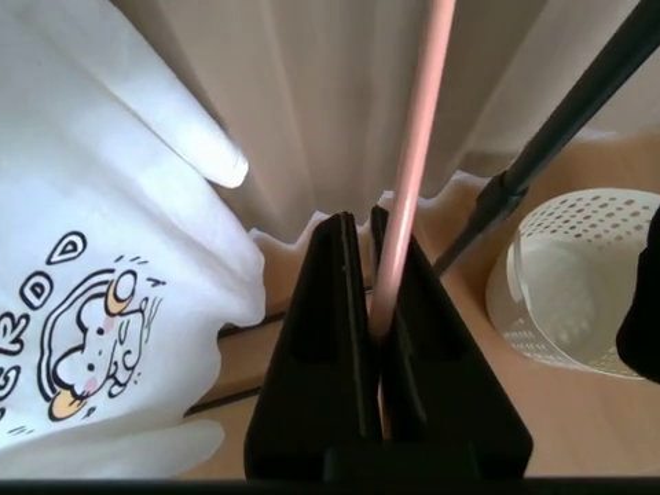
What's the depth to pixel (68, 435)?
Around 44.6 cm.
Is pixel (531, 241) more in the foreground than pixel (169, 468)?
No.
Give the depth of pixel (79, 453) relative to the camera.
Around 45.4 cm.
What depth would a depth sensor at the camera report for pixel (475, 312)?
Around 113.1 cm.
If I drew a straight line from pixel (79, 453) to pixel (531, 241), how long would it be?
Around 107.0 cm.
